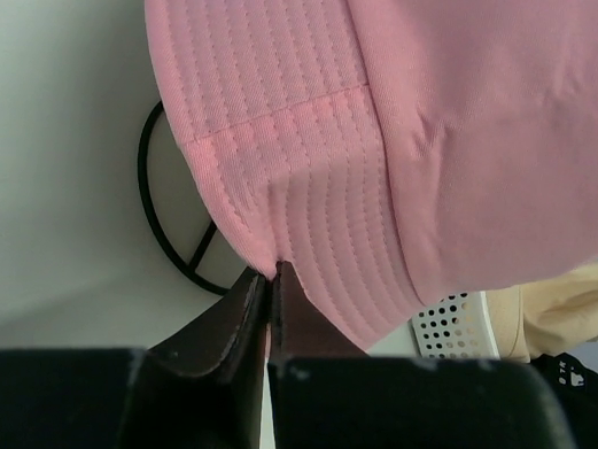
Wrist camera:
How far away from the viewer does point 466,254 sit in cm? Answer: Estimated at 15.6 cm.
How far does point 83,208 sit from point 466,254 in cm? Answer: roughly 17.4 cm
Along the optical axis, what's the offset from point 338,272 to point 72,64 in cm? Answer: My estimate is 7.4 cm.
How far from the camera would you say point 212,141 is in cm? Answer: The camera is 12.5 cm from point 212,141.
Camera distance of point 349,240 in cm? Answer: Maybe 14.8 cm.
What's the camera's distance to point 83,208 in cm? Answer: Maybe 21.6 cm.
